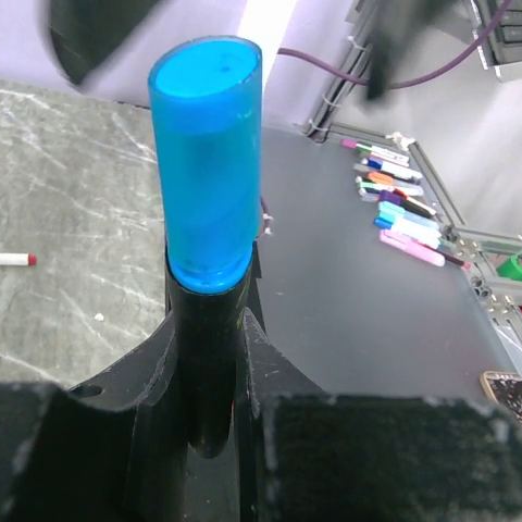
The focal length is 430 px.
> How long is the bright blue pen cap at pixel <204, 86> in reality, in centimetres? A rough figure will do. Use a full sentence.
The true length of the bright blue pen cap at pixel <204, 86>, not its pixel size, is 4 centimetres.
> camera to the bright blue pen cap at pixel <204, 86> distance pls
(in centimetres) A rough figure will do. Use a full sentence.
Relative to the camera, the bright blue pen cap at pixel <204, 86> sits at a depth of 5 centimetres.
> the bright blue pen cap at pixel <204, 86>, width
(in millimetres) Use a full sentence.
The width across the bright blue pen cap at pixel <204, 86> works out to 15 millimetres.
